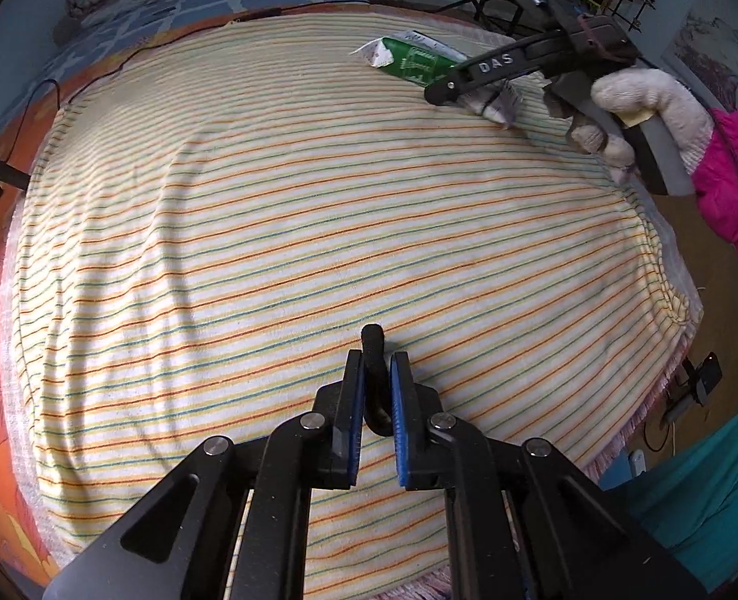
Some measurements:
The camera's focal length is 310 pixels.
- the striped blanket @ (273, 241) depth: 14.8 centimetres
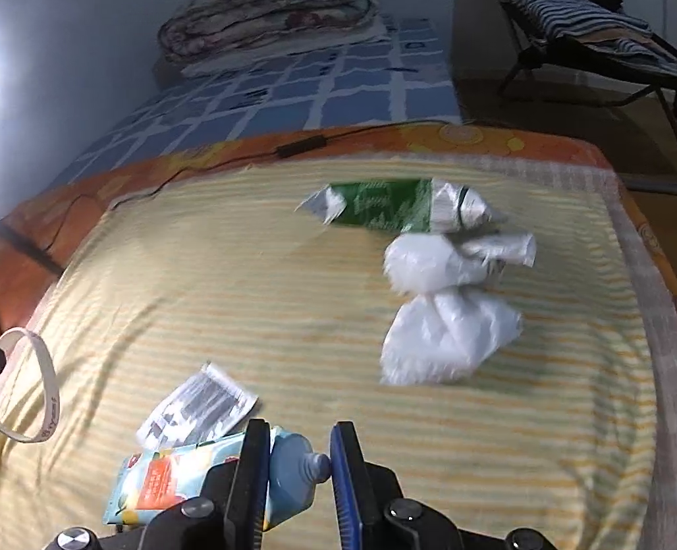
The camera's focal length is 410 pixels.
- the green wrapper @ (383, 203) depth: 28.4 centimetres
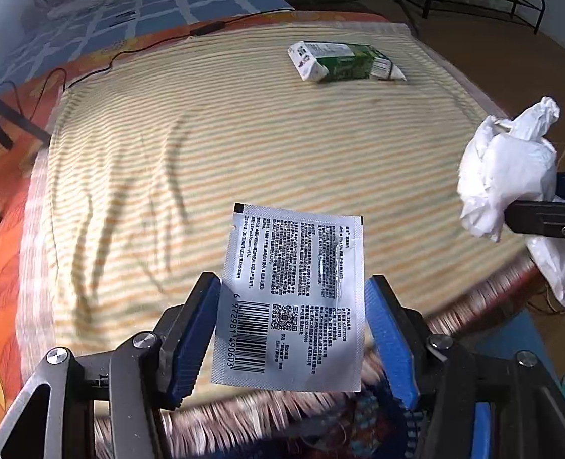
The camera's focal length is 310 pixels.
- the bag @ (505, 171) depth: 12.9 centimetres
